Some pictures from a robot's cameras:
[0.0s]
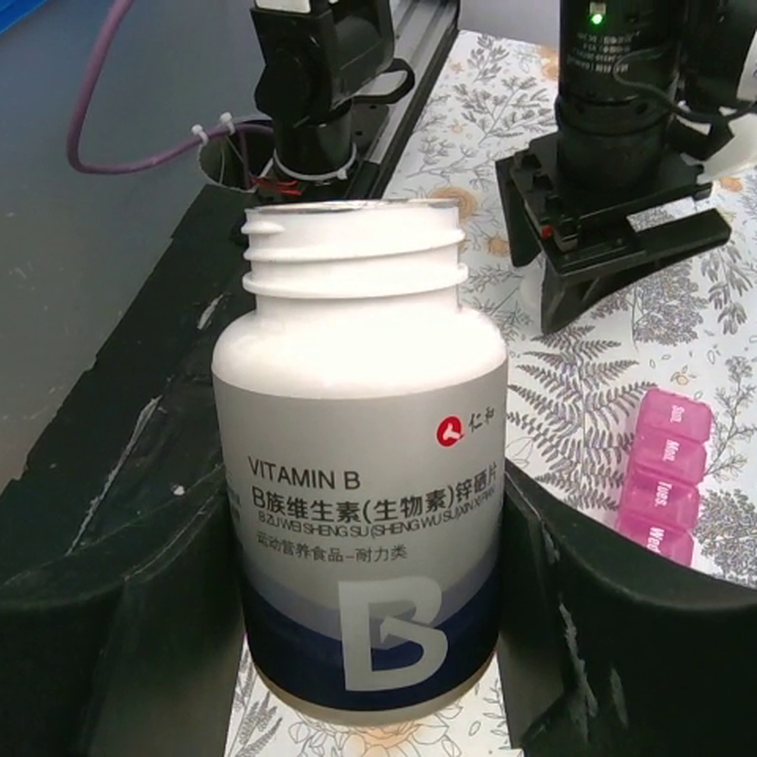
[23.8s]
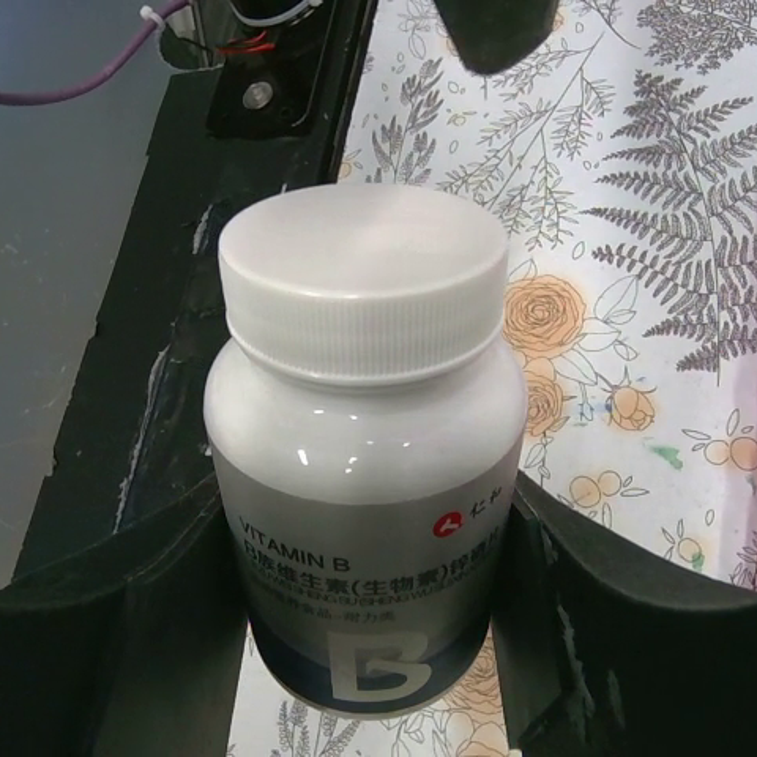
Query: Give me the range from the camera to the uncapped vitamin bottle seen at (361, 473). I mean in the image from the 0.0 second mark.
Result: Around 8.9 cm.
